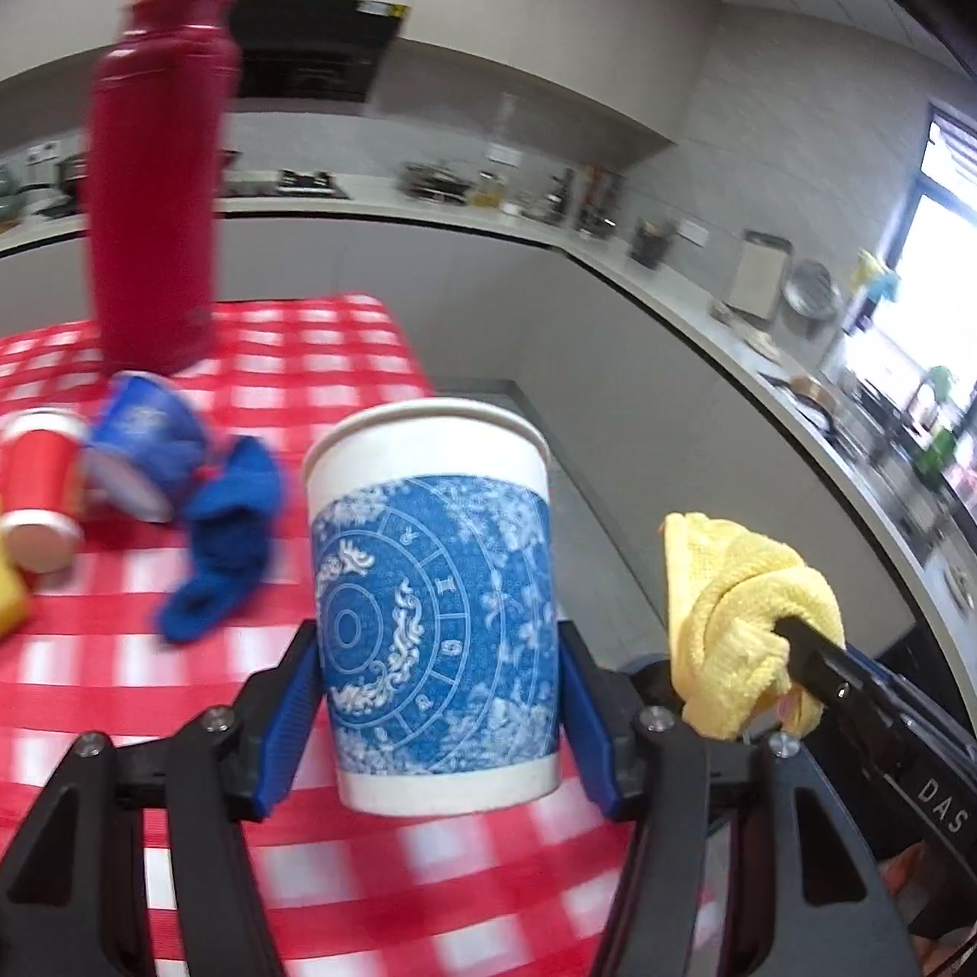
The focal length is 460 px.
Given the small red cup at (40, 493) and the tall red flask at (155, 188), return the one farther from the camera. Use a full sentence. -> From the camera's viewpoint, the farther of the small red cup at (40, 493) and the tall red flask at (155, 188) is the tall red flask.
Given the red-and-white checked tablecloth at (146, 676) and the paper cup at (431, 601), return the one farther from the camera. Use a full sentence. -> From the camera's viewpoint, the farther of the red-and-white checked tablecloth at (146, 676) and the paper cup at (431, 601) is the red-and-white checked tablecloth.
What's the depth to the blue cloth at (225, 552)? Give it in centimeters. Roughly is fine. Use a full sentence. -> In camera coordinates, the blue cloth at (225, 552) has a depth of 21 centimeters.
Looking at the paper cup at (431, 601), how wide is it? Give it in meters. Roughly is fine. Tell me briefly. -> The paper cup at (431, 601) is roughly 0.05 meters across.
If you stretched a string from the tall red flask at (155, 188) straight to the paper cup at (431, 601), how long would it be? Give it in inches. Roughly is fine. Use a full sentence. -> The paper cup at (431, 601) lies at a distance from the tall red flask at (155, 188) of about 14 inches.
